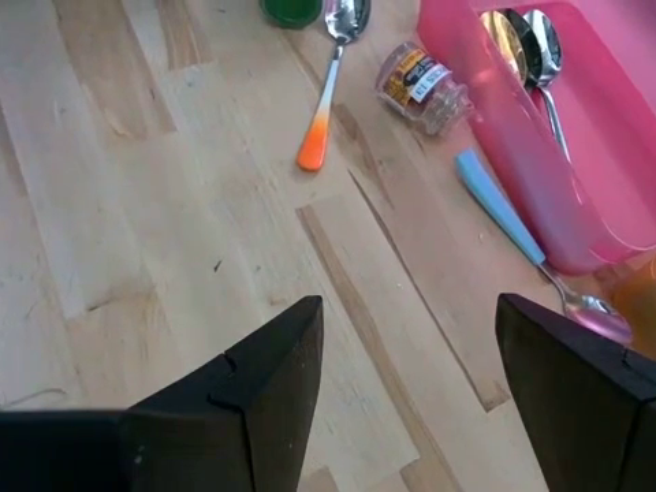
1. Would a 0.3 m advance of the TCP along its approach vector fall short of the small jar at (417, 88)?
no
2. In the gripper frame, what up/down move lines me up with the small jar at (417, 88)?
0.049 m up
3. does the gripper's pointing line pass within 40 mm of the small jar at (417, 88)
no
